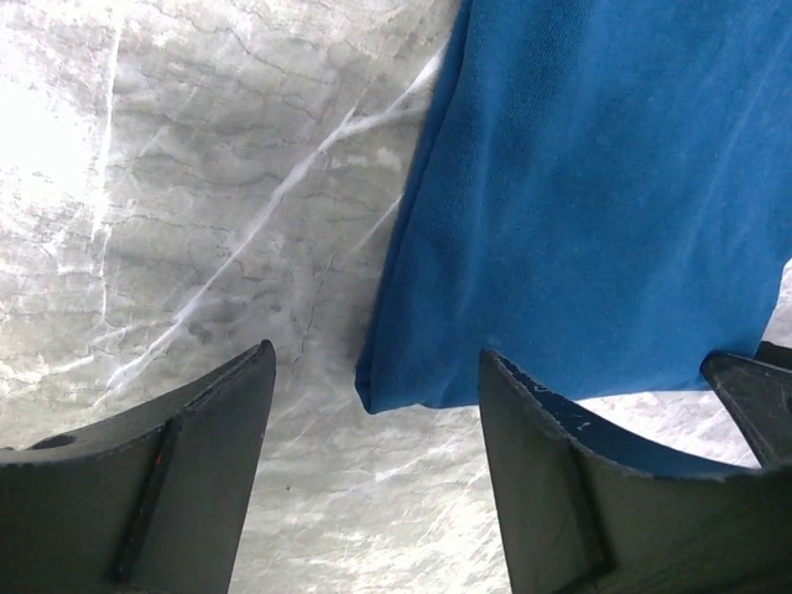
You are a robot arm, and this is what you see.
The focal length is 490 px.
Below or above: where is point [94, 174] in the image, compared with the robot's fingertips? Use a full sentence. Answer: Point [94, 174] appears above the robot's fingertips in the image.
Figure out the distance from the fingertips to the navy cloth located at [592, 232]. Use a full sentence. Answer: Right now, the navy cloth located at [592, 232] is 3.7 inches from the gripper tips.
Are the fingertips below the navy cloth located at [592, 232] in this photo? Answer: Yes.
